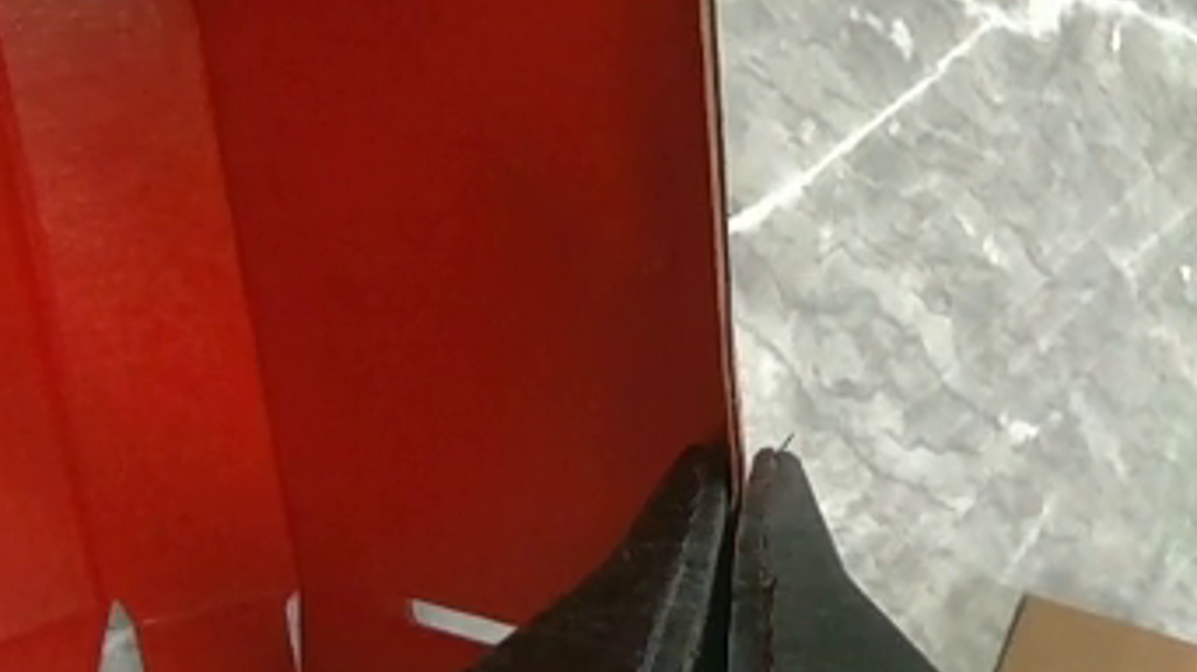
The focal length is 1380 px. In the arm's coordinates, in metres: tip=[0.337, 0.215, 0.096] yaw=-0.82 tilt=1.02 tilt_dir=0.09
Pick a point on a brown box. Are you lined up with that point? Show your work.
Brown box: pixel (1076, 666)
Going straight down, the gripper lands at: (368, 380)
Gap right in the image: about 0.173 m
Gap up in the image: about -0.090 m
Image right, in the arm's axes = (cos(yaw), sin(yaw)) = (cos(-0.82), sin(-0.82)) = (0.682, -0.731)
Image up, in the arm's axes = (-sin(yaw), cos(yaw)) = (0.731, 0.682)
Move = gap right * image right + gap up * image up = 0.173 * (0.682, -0.731) + (-0.090) * (0.731, 0.682) = (0.052, -0.188) m
New position = tip + move = (0.337, 0.215) + (0.052, -0.188) = (0.389, 0.027) m
Length of the move = sqrt(0.052^2 + (-0.188)^2) = 0.195 m
Lined up (within 0.02 m)? 0.195 >= 0.02, so no
